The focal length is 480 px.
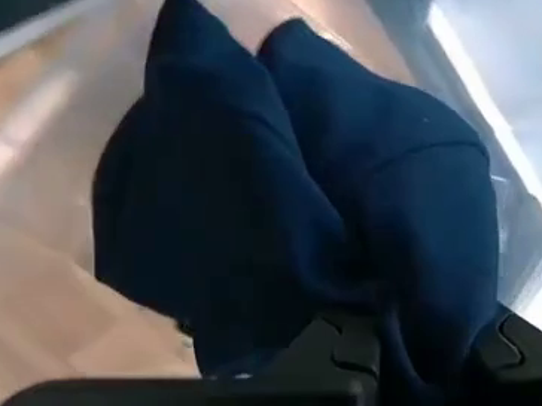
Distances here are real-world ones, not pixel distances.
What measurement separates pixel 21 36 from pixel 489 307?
0.911 feet

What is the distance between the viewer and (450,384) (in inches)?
2.72

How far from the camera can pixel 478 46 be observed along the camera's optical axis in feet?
1.045

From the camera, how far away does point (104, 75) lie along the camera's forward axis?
0.288 meters

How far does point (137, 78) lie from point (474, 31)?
0.223 m

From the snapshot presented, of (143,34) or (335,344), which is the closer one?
(335,344)

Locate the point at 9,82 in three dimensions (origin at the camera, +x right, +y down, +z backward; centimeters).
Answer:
(-13.6, -6.4, -28.1)

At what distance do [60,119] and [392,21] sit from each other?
20.8 cm

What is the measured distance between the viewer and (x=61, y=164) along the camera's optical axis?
288 millimetres

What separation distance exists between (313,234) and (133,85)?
21.8cm

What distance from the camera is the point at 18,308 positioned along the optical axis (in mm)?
288

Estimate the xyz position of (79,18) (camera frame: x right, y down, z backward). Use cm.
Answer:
(-10.2, -10.1, -28.2)

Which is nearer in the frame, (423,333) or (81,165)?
(423,333)

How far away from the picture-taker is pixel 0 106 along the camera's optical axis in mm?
282

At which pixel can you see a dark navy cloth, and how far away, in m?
(426,310), 0.078 m

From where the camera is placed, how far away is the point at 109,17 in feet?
0.937

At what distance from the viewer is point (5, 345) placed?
288 mm

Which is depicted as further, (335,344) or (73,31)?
(73,31)
